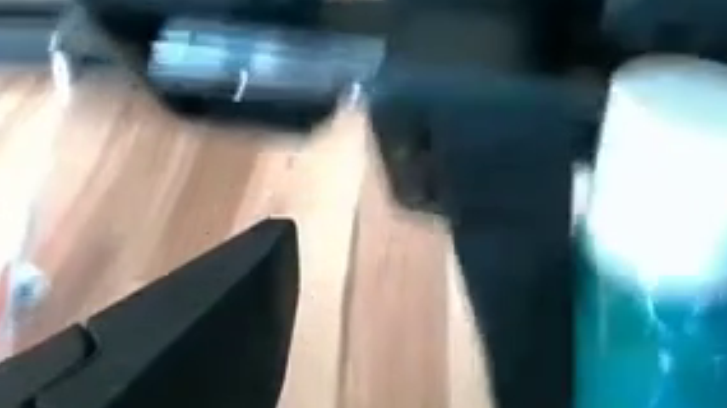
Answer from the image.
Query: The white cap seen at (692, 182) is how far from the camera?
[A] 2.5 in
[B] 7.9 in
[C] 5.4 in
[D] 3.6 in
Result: D
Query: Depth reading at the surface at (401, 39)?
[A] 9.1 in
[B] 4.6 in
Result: B
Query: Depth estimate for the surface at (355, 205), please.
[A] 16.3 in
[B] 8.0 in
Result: A
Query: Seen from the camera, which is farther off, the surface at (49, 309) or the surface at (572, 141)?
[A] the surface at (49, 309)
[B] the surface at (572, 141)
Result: A
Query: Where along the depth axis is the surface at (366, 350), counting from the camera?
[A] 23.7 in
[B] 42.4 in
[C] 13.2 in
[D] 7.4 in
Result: C
